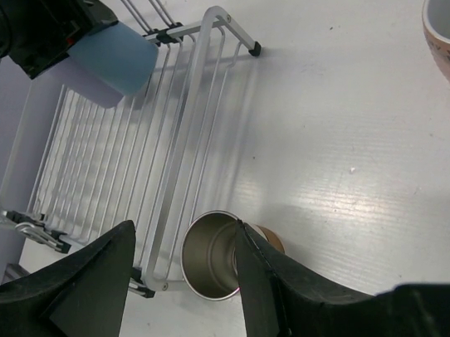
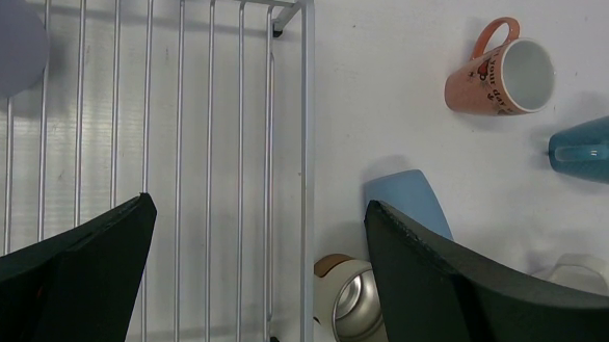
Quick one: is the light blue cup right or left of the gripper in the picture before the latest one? left
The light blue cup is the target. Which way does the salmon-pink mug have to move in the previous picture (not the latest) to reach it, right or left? left
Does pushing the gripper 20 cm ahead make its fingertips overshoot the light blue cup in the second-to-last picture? No.
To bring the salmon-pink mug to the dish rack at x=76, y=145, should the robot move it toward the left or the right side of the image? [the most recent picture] left
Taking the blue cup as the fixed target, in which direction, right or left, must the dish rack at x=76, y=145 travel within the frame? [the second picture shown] right
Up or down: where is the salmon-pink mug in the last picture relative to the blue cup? up
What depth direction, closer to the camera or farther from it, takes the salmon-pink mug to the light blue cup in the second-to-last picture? farther
